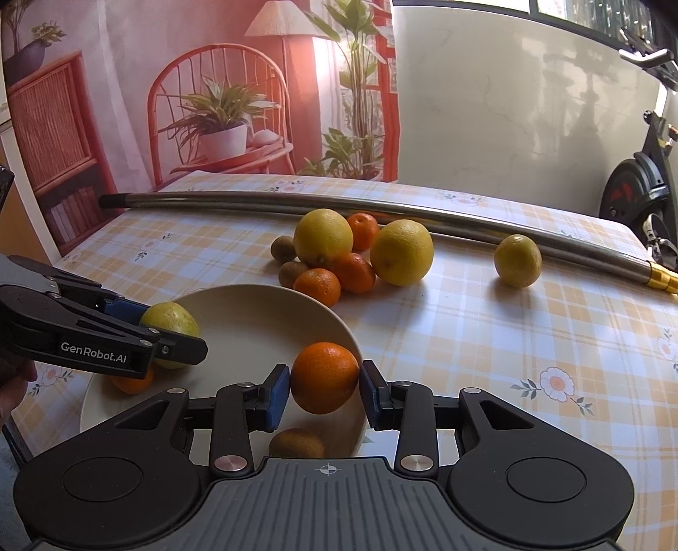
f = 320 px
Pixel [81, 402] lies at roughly 19.7 cm from the camera.
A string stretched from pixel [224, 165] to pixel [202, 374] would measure 73.3 cm.
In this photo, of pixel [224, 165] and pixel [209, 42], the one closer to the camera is pixel [209, 42].
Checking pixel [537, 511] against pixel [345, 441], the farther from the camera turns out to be pixel [345, 441].
